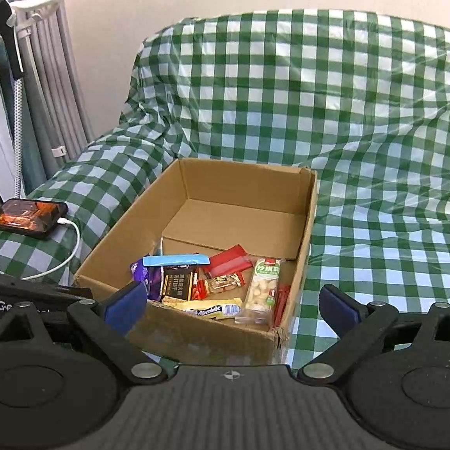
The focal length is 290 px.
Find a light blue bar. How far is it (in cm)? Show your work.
Position in the image: (177, 259)
Endpoints: (142, 261), (209, 259)
Size in pixels = √((209 − 142)² + (261 − 259)²) = 67 px
Real size ≈ 11.2 cm
Distance from the camera = focal length × real size / size in pixels = 290 × 11.2 / 67 = 48.5 cm
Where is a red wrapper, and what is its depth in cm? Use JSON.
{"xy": [230, 262], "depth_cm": 48.5}
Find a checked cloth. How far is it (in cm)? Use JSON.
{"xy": [411, 210], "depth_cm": 58.4}
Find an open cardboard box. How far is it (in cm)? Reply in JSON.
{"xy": [197, 331], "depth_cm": 30.9}
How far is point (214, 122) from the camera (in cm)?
70.3
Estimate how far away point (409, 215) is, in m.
0.583
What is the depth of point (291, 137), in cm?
66.8
